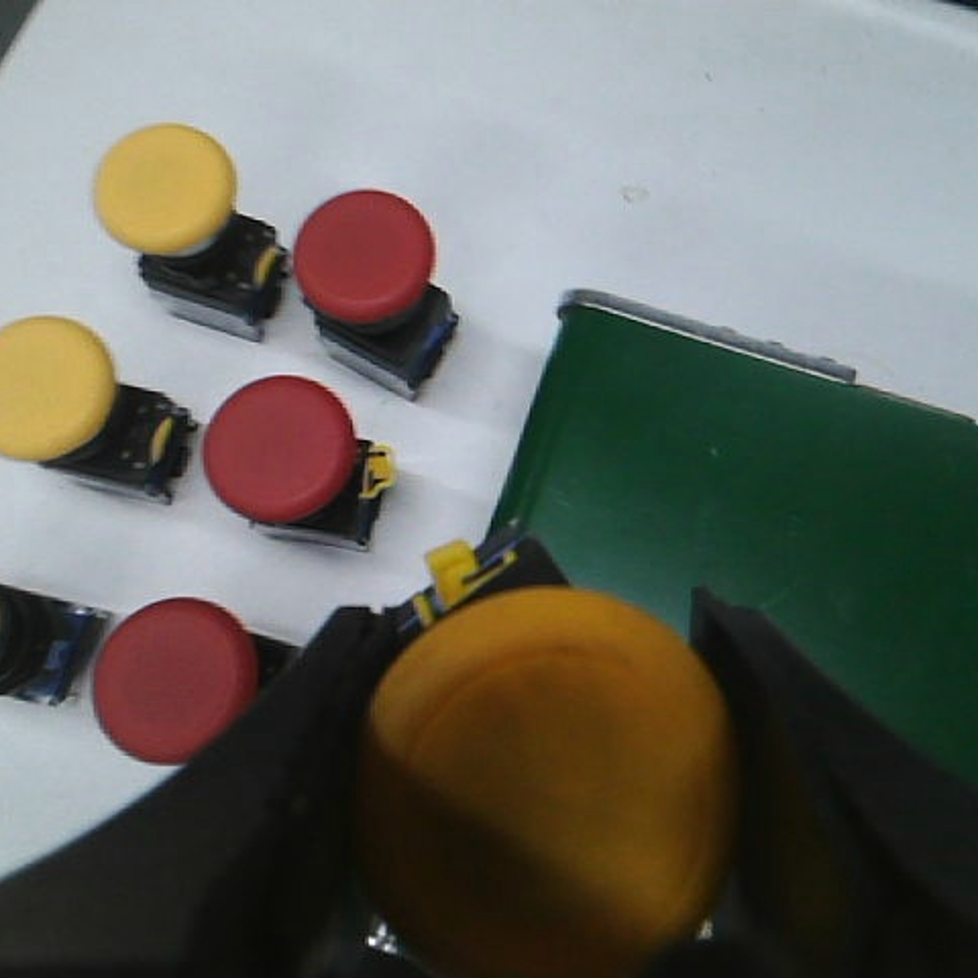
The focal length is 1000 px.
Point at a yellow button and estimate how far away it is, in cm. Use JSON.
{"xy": [551, 765], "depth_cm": 9.5}
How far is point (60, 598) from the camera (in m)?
0.310
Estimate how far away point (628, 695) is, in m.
0.098
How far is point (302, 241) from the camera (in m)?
0.264
